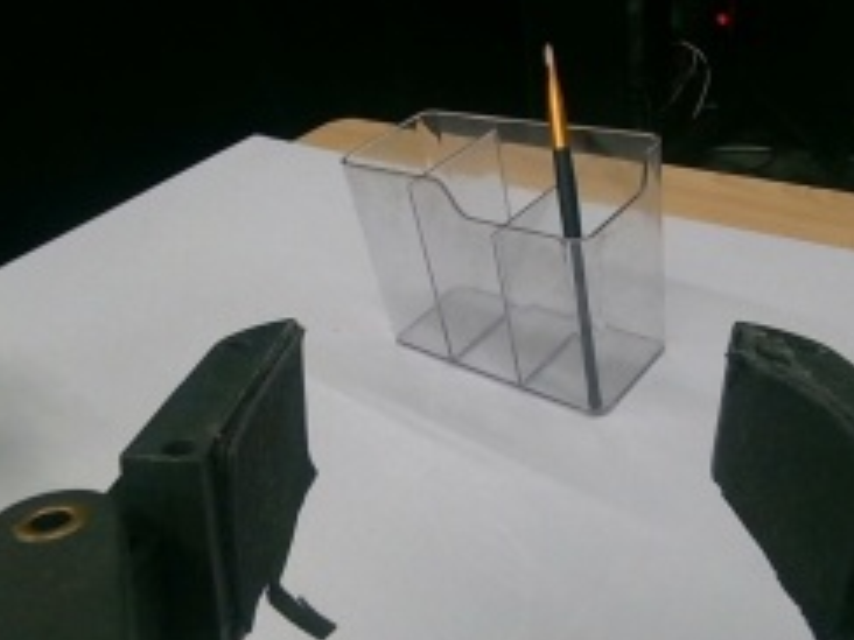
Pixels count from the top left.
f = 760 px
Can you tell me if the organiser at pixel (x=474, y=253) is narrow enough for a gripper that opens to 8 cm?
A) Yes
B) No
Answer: B
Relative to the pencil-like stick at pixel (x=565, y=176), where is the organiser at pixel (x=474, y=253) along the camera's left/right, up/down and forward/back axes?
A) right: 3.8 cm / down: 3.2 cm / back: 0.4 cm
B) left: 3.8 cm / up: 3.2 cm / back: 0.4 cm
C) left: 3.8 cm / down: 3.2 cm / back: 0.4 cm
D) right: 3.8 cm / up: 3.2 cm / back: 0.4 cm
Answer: C
